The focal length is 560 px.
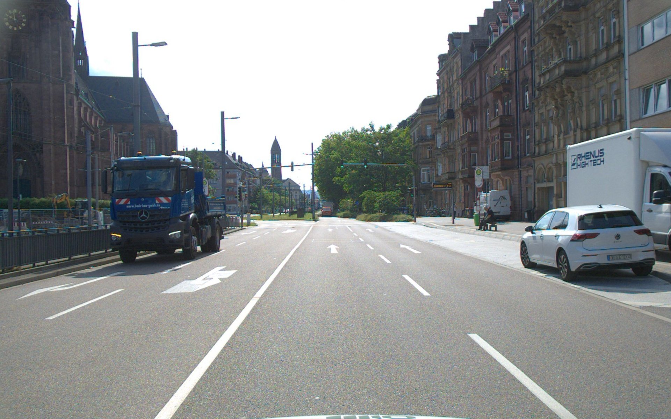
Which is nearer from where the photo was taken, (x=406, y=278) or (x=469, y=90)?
(x=406, y=278)

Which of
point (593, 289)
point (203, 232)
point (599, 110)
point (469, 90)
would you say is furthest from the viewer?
point (469, 90)

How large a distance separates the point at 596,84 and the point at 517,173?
1447 centimetres

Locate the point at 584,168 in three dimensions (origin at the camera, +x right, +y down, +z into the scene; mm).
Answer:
(7534, -1100, 17466)

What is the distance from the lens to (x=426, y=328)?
726cm

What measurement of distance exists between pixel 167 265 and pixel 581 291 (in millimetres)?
11587

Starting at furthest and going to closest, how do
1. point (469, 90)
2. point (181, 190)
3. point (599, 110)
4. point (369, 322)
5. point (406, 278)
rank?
1. point (469, 90)
2. point (599, 110)
3. point (181, 190)
4. point (406, 278)
5. point (369, 322)

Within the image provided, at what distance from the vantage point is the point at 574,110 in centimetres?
3659

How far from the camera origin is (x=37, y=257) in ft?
50.0

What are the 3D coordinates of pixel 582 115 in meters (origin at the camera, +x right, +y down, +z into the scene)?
(15.46, -5.53, 36.15)

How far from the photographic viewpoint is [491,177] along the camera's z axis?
5219 cm

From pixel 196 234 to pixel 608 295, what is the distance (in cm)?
1363

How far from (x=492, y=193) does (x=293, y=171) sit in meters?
19.2

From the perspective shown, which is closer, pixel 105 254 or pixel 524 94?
pixel 105 254

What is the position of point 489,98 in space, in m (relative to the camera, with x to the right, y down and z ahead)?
(13.70, -9.52, 52.16)

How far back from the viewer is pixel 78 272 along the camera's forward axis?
1629 centimetres

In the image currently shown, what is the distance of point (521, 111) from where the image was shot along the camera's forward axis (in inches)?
1829

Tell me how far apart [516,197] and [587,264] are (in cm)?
3755

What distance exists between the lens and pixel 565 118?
37.7 m

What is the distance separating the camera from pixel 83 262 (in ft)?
58.2

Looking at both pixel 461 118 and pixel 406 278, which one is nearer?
pixel 406 278

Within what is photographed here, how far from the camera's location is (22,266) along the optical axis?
47.3ft

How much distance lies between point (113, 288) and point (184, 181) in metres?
8.67
